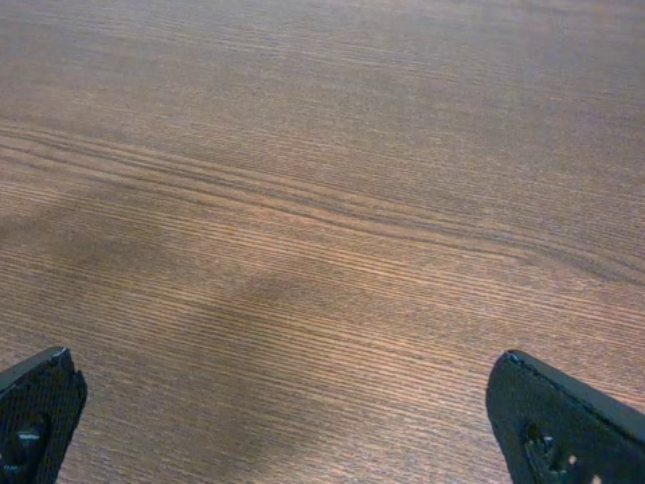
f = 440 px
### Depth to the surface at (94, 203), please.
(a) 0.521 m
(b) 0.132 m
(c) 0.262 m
c

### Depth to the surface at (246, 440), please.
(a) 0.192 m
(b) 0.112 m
a

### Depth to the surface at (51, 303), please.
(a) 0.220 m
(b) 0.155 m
a

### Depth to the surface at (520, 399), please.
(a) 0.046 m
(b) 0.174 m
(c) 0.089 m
c

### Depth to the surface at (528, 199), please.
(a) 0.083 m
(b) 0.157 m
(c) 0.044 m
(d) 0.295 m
d

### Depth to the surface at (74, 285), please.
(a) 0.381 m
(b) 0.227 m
b

